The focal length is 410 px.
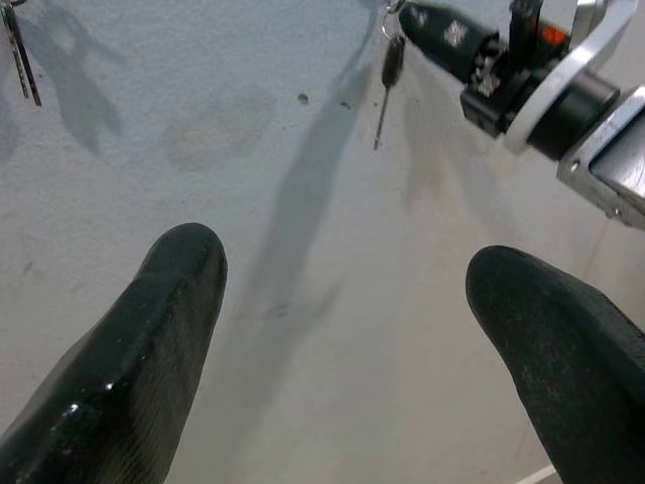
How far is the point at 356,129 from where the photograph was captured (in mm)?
326

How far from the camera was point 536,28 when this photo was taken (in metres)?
0.206

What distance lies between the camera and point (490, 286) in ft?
0.306

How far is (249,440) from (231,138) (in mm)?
315

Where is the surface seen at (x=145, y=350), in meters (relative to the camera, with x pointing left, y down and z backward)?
(0.027, 0.016, -0.060)

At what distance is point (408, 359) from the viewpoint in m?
0.485

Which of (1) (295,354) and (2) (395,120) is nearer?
(2) (395,120)

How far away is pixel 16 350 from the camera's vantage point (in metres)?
0.287

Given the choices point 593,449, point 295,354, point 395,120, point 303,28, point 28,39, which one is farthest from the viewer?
point 295,354

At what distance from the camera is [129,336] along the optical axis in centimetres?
6.1

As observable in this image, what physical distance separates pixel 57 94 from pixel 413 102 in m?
0.251

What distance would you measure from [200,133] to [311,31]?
0.105 metres

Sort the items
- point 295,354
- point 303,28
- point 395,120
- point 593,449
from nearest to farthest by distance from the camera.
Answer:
point 593,449 < point 303,28 < point 395,120 < point 295,354

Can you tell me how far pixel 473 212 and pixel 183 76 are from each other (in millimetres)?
302

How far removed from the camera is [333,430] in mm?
482

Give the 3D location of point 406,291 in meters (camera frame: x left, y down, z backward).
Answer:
(-0.085, 0.053, -0.434)

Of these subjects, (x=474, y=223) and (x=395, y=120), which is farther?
(x=474, y=223)

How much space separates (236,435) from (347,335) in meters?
0.153

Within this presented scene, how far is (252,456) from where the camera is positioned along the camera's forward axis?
1.450 ft

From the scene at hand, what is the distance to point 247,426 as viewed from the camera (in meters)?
0.419

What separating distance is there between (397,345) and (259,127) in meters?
0.294

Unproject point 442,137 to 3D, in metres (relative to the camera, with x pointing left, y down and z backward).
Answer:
(-0.104, -0.094, -0.364)

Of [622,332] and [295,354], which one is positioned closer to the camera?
[622,332]
